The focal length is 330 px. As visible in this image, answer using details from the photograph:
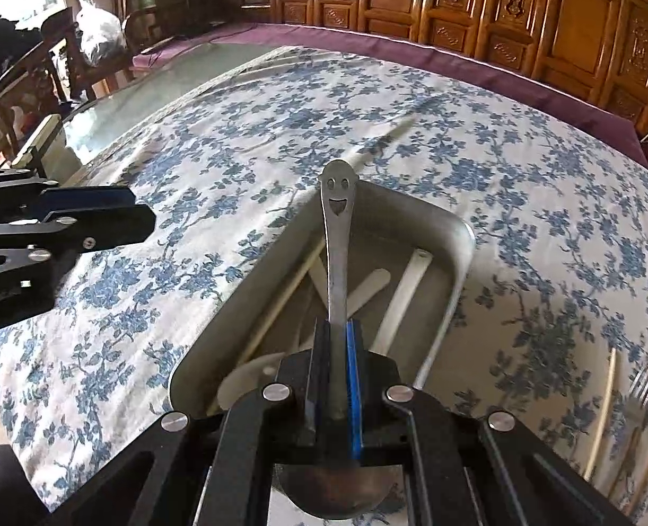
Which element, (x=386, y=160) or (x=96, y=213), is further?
(x=386, y=160)

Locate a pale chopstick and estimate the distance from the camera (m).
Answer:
(285,299), 0.235 m

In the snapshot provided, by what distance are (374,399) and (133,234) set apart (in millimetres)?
121

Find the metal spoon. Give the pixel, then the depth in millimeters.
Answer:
(335, 262), 137 millimeters

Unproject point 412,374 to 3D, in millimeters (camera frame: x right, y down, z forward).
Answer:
(59, 76, 206)

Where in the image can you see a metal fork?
(644, 381)

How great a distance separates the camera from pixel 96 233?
0.352 ft

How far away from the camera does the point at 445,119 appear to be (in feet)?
1.320

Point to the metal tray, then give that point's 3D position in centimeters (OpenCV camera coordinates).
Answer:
(461,240), at (9.8, -1.5, 22.0)

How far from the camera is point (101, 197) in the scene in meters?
0.133

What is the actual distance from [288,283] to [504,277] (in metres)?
0.180

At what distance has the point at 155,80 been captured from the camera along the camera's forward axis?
577 mm

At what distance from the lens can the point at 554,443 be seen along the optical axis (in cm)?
16.4

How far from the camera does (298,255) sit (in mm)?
245

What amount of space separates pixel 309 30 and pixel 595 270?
130.1 cm

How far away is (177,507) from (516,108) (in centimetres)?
60.9

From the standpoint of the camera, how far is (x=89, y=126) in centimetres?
48.2

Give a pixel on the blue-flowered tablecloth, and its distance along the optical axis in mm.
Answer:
[577,220], 284 mm

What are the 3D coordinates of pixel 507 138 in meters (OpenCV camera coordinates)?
(0.252, -0.170, 0.376)

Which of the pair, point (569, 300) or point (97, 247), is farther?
point (569, 300)

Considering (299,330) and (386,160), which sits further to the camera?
(386,160)

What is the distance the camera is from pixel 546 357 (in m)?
0.204
